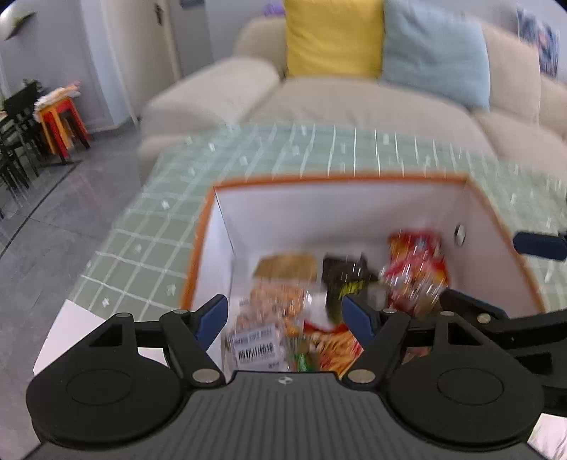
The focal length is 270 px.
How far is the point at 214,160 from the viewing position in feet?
1.66

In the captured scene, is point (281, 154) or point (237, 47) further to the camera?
point (237, 47)

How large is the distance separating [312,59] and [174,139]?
0.60 metres

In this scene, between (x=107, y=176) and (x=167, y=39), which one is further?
(x=167, y=39)

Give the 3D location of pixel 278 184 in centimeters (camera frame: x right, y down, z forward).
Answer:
(-0.7, -5.2, 26.0)

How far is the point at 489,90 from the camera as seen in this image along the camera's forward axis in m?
0.68

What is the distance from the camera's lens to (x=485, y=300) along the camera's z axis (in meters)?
0.22

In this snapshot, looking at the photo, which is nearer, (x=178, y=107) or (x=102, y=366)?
(x=102, y=366)

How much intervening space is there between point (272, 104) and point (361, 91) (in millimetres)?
293

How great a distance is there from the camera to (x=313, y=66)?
846 mm

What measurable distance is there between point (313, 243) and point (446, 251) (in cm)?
18.0

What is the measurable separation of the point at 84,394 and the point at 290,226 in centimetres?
27.2

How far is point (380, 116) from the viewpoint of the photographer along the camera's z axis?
602 millimetres

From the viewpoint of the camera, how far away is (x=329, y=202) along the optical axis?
279mm

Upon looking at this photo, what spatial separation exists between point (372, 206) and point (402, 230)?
6.0 centimetres

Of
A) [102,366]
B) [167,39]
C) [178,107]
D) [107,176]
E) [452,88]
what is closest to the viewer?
[102,366]

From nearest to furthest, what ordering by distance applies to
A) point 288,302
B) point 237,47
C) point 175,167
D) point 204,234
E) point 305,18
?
point 204,234 → point 288,302 → point 175,167 → point 305,18 → point 237,47

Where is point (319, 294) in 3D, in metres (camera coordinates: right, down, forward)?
(0.038, 0.064, 0.288)

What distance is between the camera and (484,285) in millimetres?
223

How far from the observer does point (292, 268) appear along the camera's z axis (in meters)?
0.27

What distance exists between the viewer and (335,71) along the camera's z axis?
0.84 metres

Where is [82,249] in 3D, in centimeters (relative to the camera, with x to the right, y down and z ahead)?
(-91.3, 6.0, 93.6)

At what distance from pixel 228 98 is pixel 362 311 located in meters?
0.73
